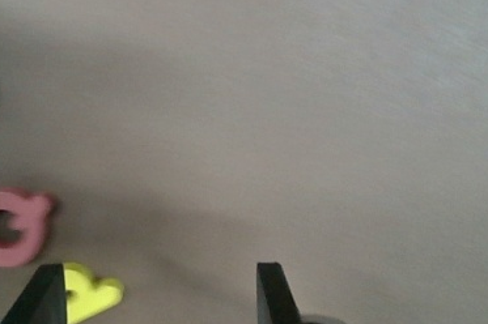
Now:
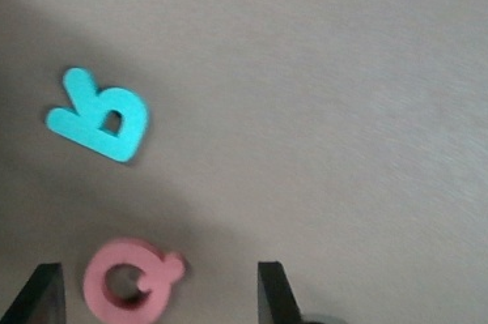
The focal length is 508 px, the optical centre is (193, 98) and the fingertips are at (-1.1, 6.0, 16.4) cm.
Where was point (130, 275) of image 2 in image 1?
[5, 218]
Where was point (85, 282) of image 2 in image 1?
out of view
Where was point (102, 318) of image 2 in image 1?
out of view
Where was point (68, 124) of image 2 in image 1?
out of view
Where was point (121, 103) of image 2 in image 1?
out of view
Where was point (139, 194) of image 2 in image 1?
out of view
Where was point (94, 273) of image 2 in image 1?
out of view
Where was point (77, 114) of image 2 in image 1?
out of view
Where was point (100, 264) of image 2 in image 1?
out of view
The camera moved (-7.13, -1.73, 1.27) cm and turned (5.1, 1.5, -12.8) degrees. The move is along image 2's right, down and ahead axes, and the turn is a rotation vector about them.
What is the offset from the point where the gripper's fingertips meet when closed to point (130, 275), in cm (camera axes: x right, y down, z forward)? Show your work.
Match in image 1: (5, 218)
Lens distortion: small
Corrected for the turn = (5, 218) rotated by (-5.1, -1.5, 12.8) degrees = (-42, 220)
Disparity in x = -42 - 130 = -172 px
Pixels from centre = -42 - 193 = -235 px
Depth = (focal length * move right - pixels from centre * move ahead) / disparity = (508 * (-7.13) - (-235) * 1.27) / (-172) = (-3622.04 - (-298.45)) / (-172) = -3323.59 / (-172) = 19.3 cm
Right of the camera = (x - centre x) * depth / focal length = (130 - 193) * 19.3 / 508 = -2.4 cm
Down from the camera = (y - centre y) * depth / focal length = (275 - 98) * 19.3 / 508 = 6.7 cm
From the fingertips = (right, down, depth) - fingertips = (-2.4, 6.7, 19.3) - (-1.1, 6.0, 16.4) = (-1.3, 0.7, 2.9) cm
Is that point where the fingertips would close? no
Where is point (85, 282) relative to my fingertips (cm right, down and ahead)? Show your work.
Match in image 1: out of view, so can't triangulate
Depth by eye ~ 19.0 cm
Right of the camera = (x - centre x) * depth / focal length = (85 - 193) * 19.0 / 508 = -4.0 cm
Down from the camera = (y - centre y) * depth / focal length = (282 - 98) * 19.0 / 508 = 6.9 cm
From the fingertips = (right, down, depth) - fingertips = (-4.0, 6.9, 19.0) - (-1.1, 6.0, 16.4) = (-2.9, 0.9, 2.6) cm
Is that point where the fingertips would close? no
